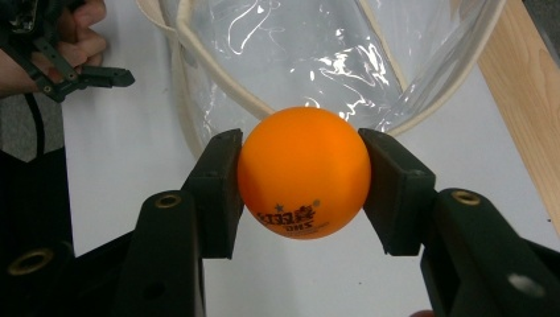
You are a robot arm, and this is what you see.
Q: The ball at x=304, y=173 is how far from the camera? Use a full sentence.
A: The depth of the ball at x=304, y=173 is 83 mm.
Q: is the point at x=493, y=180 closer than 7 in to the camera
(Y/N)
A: N.
